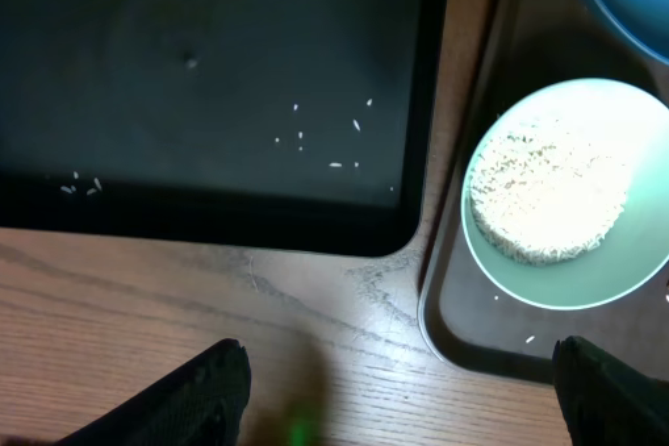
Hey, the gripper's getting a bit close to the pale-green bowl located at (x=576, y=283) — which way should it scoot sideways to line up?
right
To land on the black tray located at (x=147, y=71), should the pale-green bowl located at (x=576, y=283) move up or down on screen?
up
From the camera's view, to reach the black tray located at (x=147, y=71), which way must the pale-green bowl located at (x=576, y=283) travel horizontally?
left
